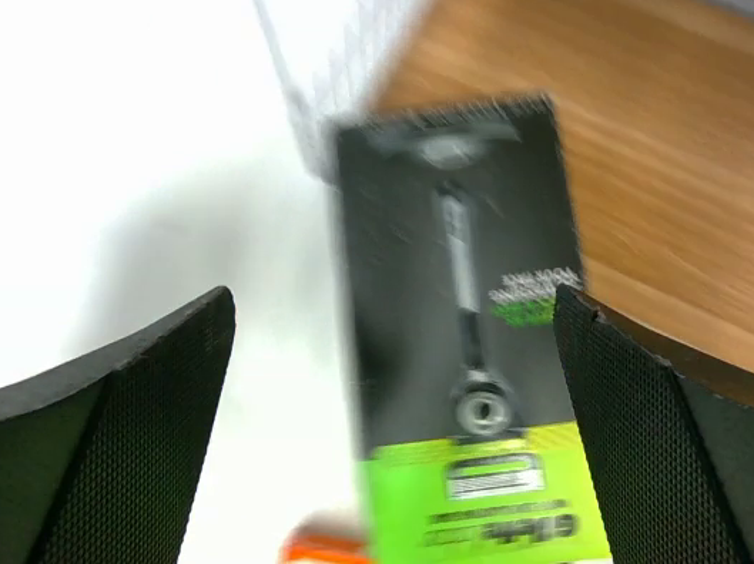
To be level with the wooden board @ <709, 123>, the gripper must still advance 0.151 metres.
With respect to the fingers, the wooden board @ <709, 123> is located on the right.
